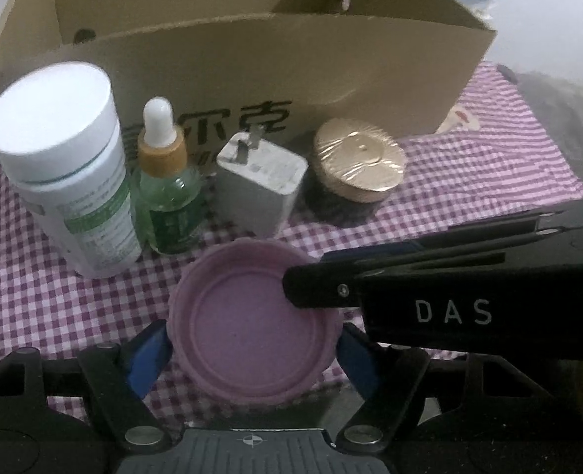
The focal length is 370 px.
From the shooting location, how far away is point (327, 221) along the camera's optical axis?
0.241 meters

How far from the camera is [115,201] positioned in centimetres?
14.7

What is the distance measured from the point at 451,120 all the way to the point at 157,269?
30.8 centimetres

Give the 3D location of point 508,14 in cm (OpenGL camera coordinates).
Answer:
(94.6, 93.9, -117.4)

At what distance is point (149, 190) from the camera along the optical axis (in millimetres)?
159

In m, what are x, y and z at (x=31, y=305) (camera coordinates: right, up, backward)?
(-0.159, -0.042, -0.186)

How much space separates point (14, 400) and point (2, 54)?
0.610 ft

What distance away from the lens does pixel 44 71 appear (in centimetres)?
11.1

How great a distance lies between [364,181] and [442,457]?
16.7 centimetres

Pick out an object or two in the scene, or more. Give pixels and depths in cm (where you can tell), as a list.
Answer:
- white bottle (70, 168)
- cardboard box (233, 64): 15.6 cm

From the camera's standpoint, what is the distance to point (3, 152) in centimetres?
9.2

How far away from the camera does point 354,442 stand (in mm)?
61

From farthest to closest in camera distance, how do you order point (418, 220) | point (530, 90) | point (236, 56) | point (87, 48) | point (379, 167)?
point (530, 90)
point (418, 220)
point (379, 167)
point (236, 56)
point (87, 48)

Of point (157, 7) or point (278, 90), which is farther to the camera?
point (157, 7)

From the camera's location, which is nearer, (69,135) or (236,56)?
(69,135)

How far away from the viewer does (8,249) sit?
19.8 centimetres

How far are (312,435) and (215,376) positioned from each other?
75 mm

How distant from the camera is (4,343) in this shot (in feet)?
0.562
